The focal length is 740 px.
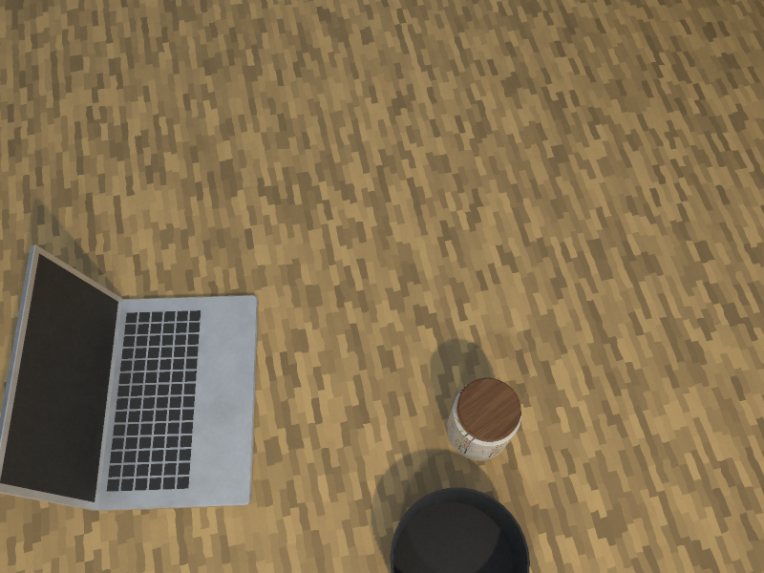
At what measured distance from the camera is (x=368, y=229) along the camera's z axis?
1.196 meters

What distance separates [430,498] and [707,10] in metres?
1.060

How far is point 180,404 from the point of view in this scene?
41.80 inches

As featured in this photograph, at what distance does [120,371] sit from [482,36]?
2.822 feet

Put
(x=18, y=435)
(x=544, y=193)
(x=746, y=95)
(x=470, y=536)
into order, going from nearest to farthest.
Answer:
(x=18, y=435) → (x=470, y=536) → (x=544, y=193) → (x=746, y=95)

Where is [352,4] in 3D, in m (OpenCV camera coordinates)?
(-0.055, -0.530, 1.392)

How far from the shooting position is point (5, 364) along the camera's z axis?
3.602ft

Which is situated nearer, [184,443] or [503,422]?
[503,422]

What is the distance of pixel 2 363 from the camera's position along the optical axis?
109.8 cm

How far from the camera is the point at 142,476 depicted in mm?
1020

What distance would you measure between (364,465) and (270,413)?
155 millimetres

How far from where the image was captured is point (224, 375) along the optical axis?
1.081 meters

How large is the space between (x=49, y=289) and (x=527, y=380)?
26.63 inches

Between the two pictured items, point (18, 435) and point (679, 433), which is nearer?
point (18, 435)

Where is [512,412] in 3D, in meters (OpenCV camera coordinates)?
(0.167, 0.161, 0.950)

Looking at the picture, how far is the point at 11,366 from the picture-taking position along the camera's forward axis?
2.939 feet

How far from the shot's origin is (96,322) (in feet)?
3.479
